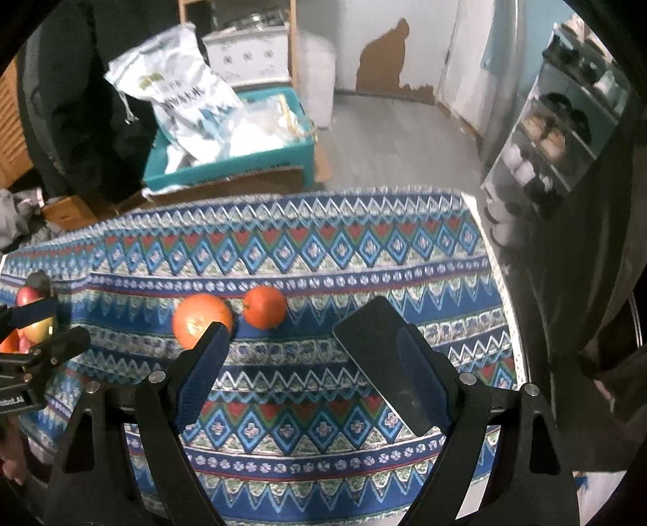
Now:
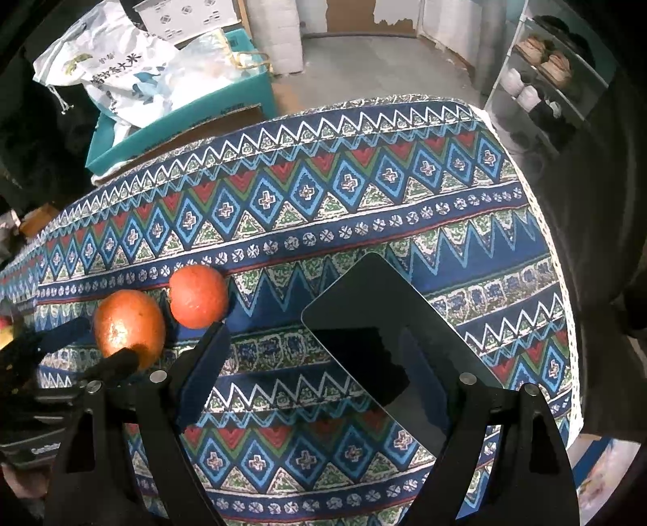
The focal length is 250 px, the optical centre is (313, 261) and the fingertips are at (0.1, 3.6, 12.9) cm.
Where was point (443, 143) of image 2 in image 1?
[436, 225]
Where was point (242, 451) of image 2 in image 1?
[241, 420]
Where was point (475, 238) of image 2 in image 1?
[448, 292]
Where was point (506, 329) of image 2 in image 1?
[465, 352]
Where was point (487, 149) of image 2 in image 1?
[468, 231]
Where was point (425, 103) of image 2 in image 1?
[429, 194]
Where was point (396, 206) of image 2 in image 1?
[398, 266]
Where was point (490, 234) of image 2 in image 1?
[459, 290]
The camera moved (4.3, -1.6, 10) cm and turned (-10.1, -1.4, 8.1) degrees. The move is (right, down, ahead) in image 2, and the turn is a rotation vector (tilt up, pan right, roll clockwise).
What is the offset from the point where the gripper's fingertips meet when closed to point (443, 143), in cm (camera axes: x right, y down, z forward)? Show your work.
In image 1: (436, 225)
Lens distortion: too large to triangulate
Depth by eye ≈ 19.3 cm
Right of the camera ≈ 12.3 cm
Down from the camera ≈ -11.2 cm
From the fingertips = (right, down, depth) − fingertips = (12.3, -11.2, 19.3) − (0.1, 3.6, 12.9) = (12.2, -14.8, 6.4) cm
Would closing now pinch that exact spot? no
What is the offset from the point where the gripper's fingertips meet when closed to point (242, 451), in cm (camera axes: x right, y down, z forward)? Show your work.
In image 1: (241, 420)
Lens distortion: too large to triangulate
Depth by eye ≈ 14.3 cm
Right of the camera ≈ -5.3 cm
Down from the camera ≈ 14.3 cm
From the fingertips = (right, down, depth) − fingertips = (-5.3, 14.3, 14.3) − (0.1, 3.6, 12.9) = (-5.4, 10.7, 1.4) cm
Would closing now pinch that exact spot? no
